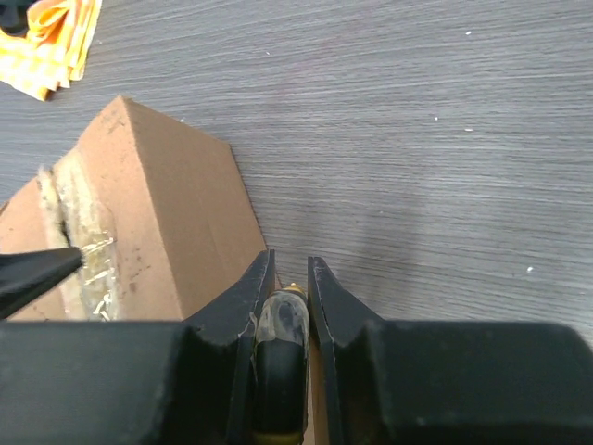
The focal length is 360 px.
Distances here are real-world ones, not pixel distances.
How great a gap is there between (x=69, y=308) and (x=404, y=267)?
21.7 cm

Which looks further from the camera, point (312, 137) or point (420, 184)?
point (312, 137)

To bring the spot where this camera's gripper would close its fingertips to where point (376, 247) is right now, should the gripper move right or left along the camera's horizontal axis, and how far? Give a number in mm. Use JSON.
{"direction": "right", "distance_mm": 56}

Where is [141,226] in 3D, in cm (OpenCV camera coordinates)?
(-8.9, 0.3, 20.5)

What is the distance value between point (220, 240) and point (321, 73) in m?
0.149

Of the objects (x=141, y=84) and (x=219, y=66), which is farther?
(x=141, y=84)

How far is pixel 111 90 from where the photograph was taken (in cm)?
39.7

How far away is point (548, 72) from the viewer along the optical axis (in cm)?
20.8

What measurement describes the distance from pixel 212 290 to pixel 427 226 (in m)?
0.138

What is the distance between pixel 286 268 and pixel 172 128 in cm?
12.9

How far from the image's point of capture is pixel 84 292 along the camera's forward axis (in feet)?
0.744

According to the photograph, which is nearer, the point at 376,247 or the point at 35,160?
the point at 376,247

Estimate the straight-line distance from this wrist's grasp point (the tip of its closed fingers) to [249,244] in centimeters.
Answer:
11.7

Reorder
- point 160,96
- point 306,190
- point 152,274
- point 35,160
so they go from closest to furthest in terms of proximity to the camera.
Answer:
1. point 152,274
2. point 306,190
3. point 160,96
4. point 35,160

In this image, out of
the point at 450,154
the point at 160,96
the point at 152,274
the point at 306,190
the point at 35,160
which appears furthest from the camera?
the point at 35,160

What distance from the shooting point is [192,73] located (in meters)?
0.342

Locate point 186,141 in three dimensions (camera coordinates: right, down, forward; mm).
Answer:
(-79, -57, 256)

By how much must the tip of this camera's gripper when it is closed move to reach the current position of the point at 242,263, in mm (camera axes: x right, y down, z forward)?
(-34, 10, 93)

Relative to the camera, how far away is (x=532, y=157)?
0.208 meters

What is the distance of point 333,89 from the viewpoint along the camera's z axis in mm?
272

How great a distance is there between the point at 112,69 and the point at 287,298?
415mm

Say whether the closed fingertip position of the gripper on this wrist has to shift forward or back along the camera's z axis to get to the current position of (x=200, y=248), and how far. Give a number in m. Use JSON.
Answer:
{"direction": "forward", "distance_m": 0.065}

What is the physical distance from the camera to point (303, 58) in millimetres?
286

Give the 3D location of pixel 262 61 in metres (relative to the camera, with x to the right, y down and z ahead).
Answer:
(-0.030, -0.135, 0.305)

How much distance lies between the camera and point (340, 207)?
260 millimetres

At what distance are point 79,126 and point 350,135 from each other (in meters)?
0.335

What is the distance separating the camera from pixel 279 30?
30.0cm
